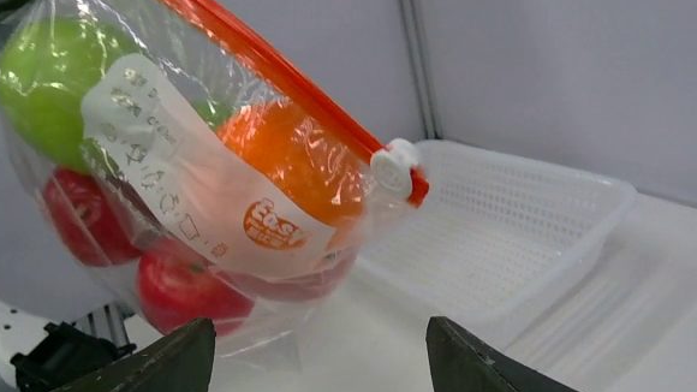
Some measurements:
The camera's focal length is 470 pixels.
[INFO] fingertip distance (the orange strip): 13.7 cm.
